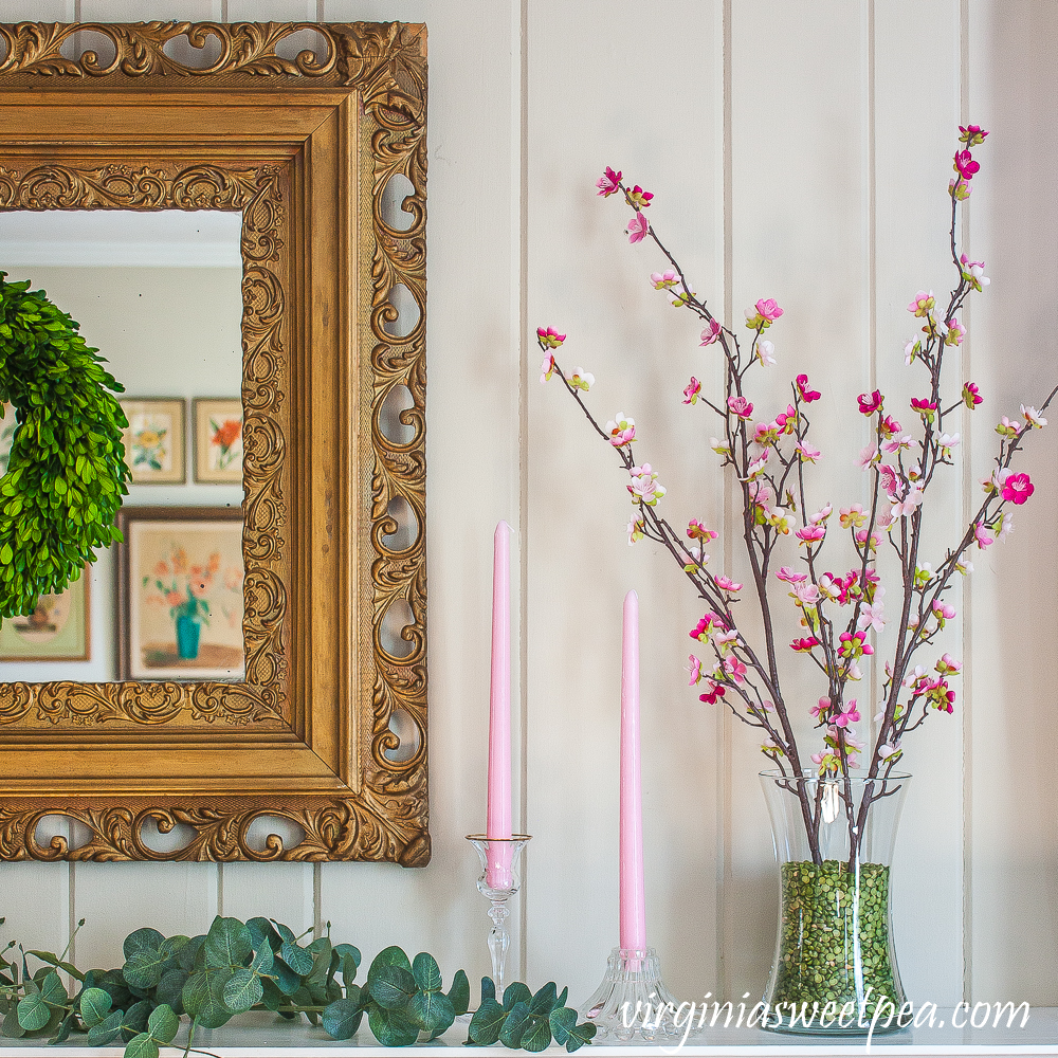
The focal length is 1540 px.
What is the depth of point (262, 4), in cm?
141.0
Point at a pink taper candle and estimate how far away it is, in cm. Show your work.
Pixel: (631, 785)
Edges: (631, 591), (631, 947)
Apparent size = 947 − 591 = 356 px
Actual size ≈ 28.4 cm
Distance from the camera = focal length × actual size ÷ apparent size = 1540 × 28.4 ÷ 356 = 122.9 cm
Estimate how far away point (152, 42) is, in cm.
137.5
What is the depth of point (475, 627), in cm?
138.4
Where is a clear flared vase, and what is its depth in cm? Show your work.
Pixel: (835, 903)
Edges: (833, 1034), (837, 778)
Apparent size = √((837 − 833)² + (1034 − 778)²) = 256 px
Actual size ≈ 20.6 cm
Distance from the camera = focal length × actual size ÷ apparent size = 1540 × 20.6 ÷ 256 = 123.9 cm
